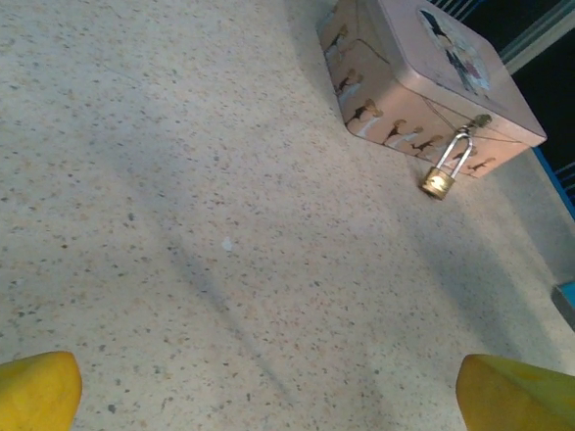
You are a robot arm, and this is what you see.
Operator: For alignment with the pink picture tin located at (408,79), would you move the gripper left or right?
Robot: It's right for the pink picture tin located at (408,79).
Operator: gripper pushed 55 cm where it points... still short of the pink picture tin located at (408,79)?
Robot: no
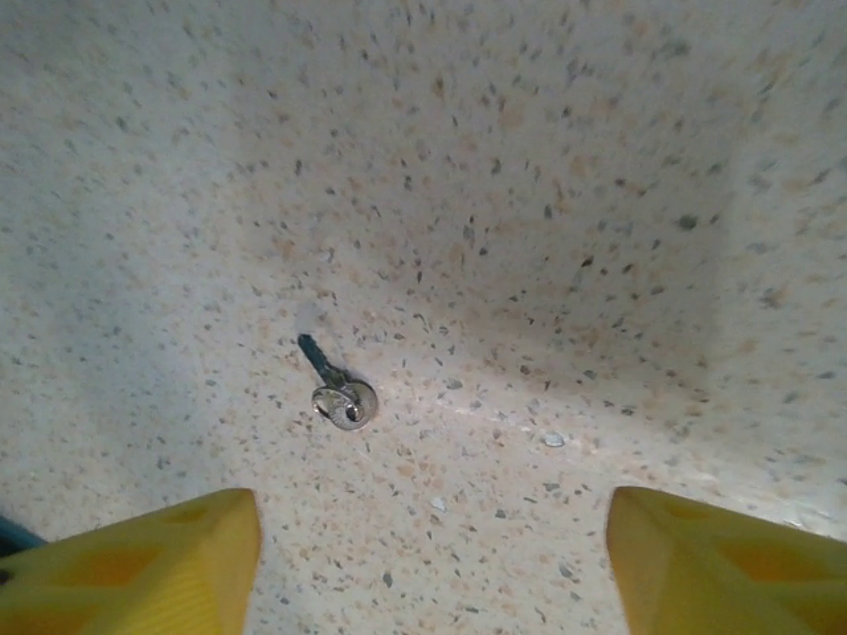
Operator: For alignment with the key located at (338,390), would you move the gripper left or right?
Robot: It's left for the key located at (338,390).
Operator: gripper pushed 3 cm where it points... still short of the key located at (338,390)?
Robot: yes
